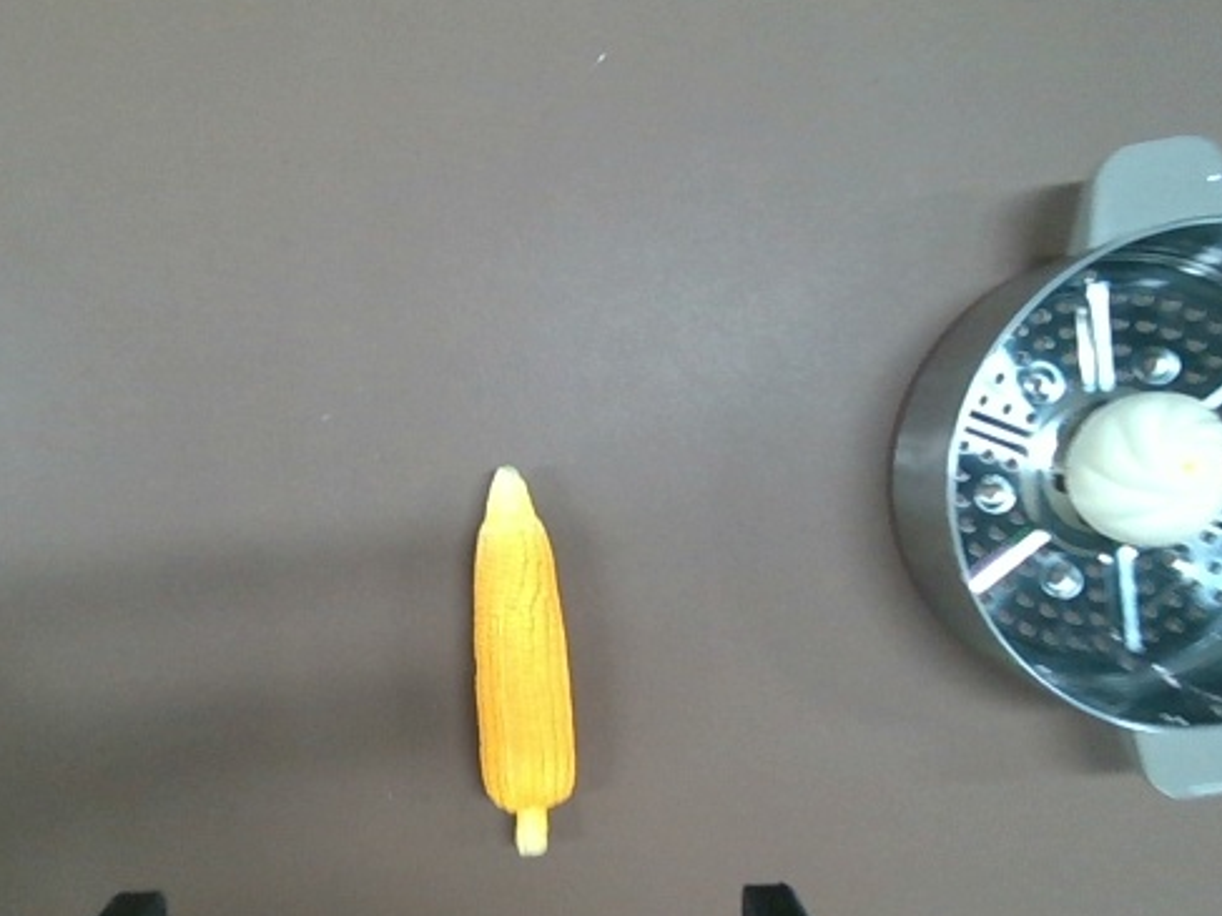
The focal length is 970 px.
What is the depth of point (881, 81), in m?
0.486
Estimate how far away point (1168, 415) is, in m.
0.465
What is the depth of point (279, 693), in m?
0.543
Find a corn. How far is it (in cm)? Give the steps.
Position in the image: (520, 638)
Edges: (510, 467), (533, 853)
Size in the image = sqrt((533 - 510)**2 + (853 - 467)**2) = 387 px
Physical size ~ 20.5 cm
Depth = focal length * physical size / size in the image = 970 * 20.5 / 387 = 51.4 cm
